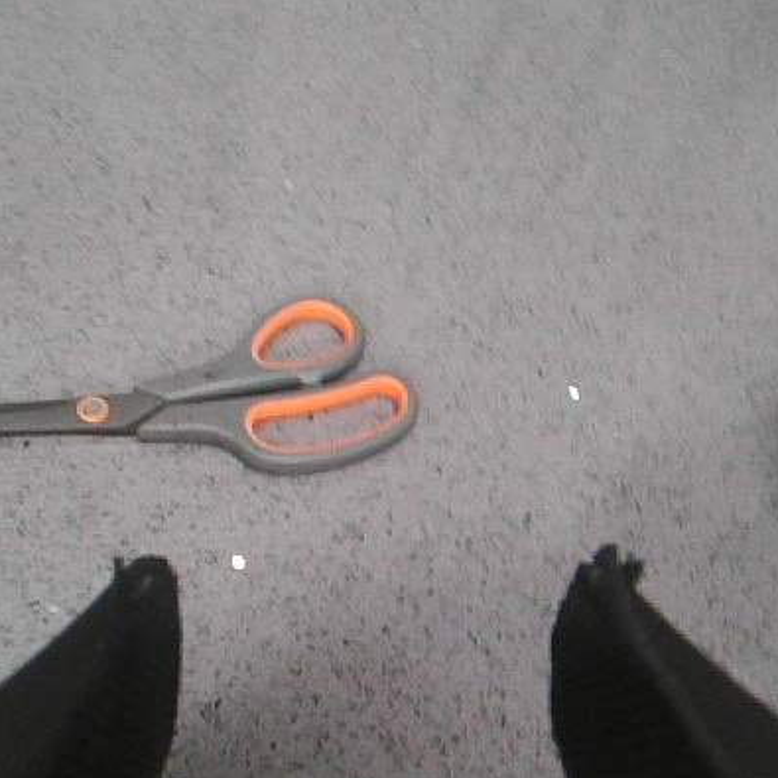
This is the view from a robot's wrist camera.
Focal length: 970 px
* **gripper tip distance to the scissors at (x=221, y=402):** 25.2cm
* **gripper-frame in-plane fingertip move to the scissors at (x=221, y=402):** 5.4cm left; 7.2cm down
